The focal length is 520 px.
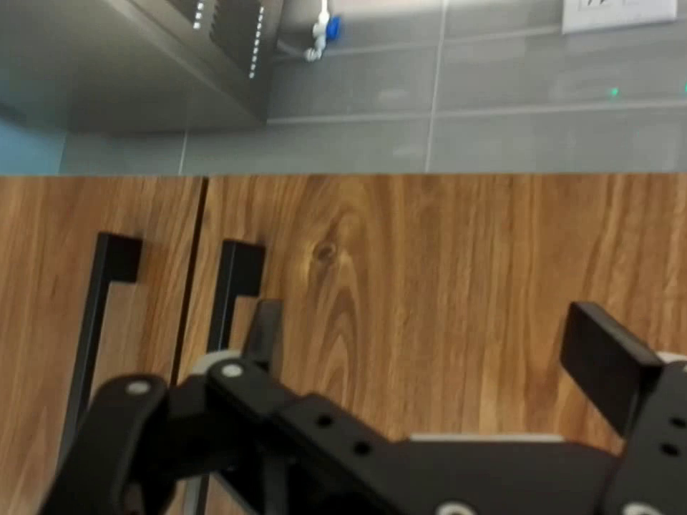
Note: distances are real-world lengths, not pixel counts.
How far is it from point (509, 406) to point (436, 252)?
0.089m

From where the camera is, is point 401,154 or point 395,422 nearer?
point 395,422

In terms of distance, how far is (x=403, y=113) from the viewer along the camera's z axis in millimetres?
715

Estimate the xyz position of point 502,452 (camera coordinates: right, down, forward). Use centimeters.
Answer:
(2.8, 3.4, 9.4)

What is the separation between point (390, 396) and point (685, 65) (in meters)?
0.538

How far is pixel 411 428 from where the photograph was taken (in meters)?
0.286

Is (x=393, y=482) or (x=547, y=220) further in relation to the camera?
(x=547, y=220)

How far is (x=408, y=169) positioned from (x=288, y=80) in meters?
0.252

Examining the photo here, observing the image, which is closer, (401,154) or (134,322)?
(134,322)

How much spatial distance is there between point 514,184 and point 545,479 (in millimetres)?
222

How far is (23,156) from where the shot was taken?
90.7cm

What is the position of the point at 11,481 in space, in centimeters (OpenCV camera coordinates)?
(-26.4, 17.9, 40.8)

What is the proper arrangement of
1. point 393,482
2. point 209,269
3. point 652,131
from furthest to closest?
point 652,131, point 209,269, point 393,482

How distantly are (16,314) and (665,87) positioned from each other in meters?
0.692

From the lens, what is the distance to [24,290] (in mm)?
436

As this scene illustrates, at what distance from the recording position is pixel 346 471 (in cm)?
7.9

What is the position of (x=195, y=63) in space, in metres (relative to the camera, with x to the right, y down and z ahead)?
(-0.171, -0.224, 0.599)

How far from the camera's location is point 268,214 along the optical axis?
1.140 feet

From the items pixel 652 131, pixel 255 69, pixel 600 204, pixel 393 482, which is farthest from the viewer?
pixel 255 69

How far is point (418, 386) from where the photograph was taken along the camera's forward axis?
289 millimetres

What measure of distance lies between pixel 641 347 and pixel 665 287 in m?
0.146

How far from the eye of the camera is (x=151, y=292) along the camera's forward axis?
37.8cm

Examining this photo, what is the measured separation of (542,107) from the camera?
2.112 feet
